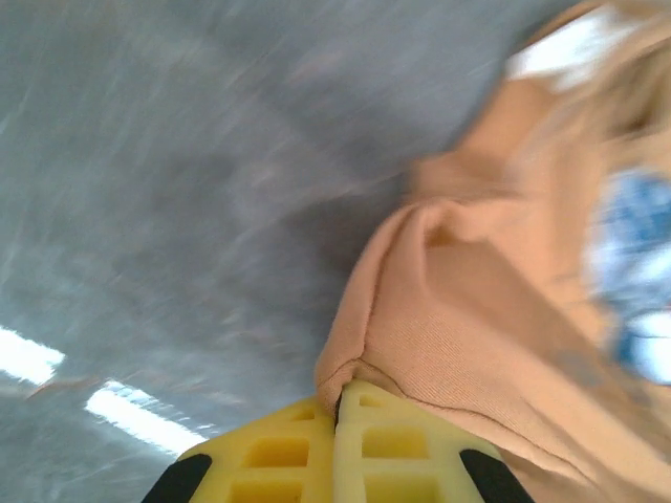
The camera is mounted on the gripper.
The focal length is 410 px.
Input: Compute the depth of point (380, 430) in camera coordinates. Measure in cm.
Output: 6.7
Input: How much distance separates the camera from point (230, 331)? Measure in cm.
Output: 15.5
Input: How far is point (108, 21) away from point (506, 145)? Measure in cm.
Output: 15.5
Input: Which would the camera see as farther away: point (506, 145) or point (27, 144)?
Output: point (506, 145)
Input: the camera and point (29, 284) more than 8cm apart?
Output: yes
Input: What is the distance between the camera and point (175, 371)? Measure in cm.
Output: 15.1
